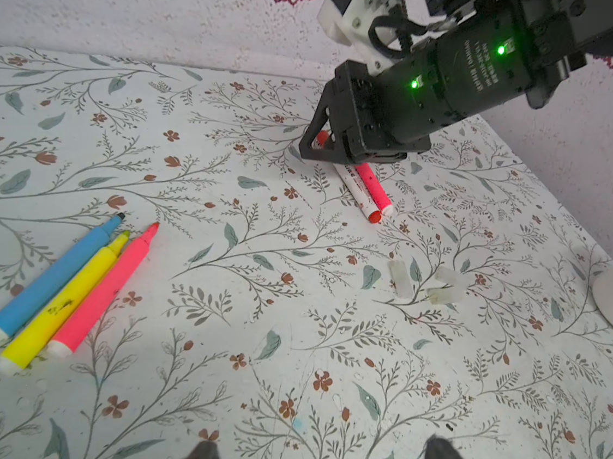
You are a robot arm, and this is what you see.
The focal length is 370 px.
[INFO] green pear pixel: not in the image
[INFO] foreground pick, the pink plastic pen at [100, 289] vs the surface at [585, 16]: surface at [585, 16]
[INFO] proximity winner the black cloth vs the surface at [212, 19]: black cloth not visible
